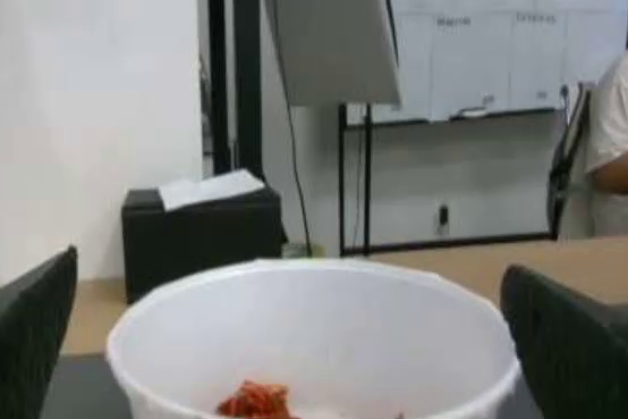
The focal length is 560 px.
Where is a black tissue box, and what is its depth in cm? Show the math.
Location: (189, 240)
Endpoints: (124, 246), (282, 237)
Size in the image = sqrt((282 - 124)^2 + (246 - 237)^2) = 158 px
Real size ≈ 19.2 cm
Depth = focal length * real size / size in the image = 560 * 19.2 / 158 = 68.1 cm
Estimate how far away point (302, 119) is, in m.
2.936
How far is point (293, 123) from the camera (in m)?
2.920
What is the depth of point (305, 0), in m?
1.793
